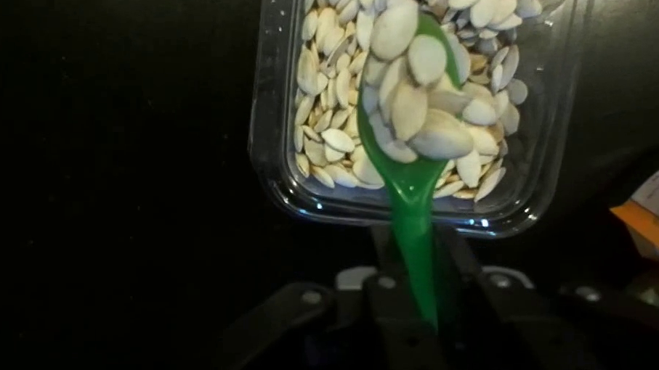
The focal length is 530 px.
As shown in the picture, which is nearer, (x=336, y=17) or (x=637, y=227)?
(x=336, y=17)

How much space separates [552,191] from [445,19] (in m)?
0.094

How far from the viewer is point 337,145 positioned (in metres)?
0.252

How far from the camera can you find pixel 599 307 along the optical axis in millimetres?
117

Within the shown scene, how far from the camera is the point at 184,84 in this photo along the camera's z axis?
290mm

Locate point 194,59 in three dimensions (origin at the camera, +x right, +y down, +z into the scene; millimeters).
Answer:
(-73, -68, 289)

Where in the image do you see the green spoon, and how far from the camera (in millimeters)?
(413, 206), 161 millimeters

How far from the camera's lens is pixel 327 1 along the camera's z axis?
248 mm

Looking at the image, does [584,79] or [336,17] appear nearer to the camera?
[336,17]

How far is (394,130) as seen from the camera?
0.526 feet

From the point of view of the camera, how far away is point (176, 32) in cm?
28.5

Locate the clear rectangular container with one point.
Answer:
(559, 130)

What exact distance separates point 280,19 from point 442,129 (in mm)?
115

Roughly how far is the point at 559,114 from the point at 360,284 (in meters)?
0.157

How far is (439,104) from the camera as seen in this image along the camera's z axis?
16.1 centimetres

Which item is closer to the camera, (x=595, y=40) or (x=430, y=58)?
(x=430, y=58)

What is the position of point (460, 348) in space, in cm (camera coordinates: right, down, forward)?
(3.4, 4.3, 13.8)

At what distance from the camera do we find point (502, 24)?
0.810 feet

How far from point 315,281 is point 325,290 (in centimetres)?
19.7
